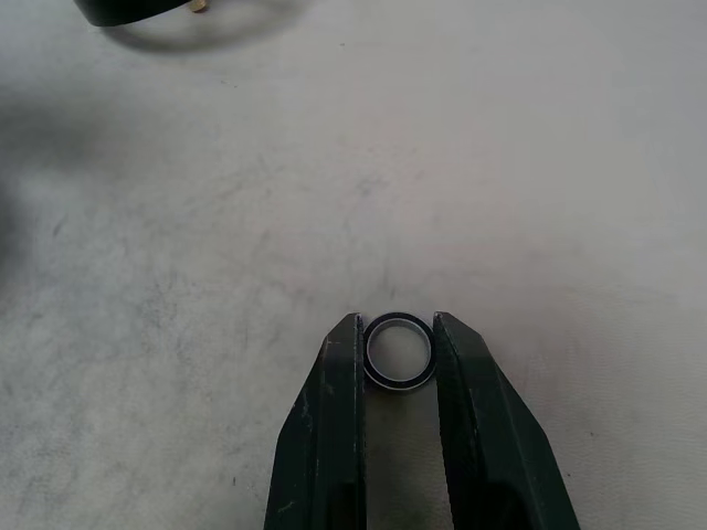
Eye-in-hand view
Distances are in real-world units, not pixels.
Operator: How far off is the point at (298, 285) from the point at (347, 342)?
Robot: 34 mm
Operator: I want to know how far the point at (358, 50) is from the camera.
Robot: 163 mm
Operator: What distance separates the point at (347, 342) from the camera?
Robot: 83 mm
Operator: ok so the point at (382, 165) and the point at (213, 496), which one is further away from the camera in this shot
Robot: the point at (382, 165)
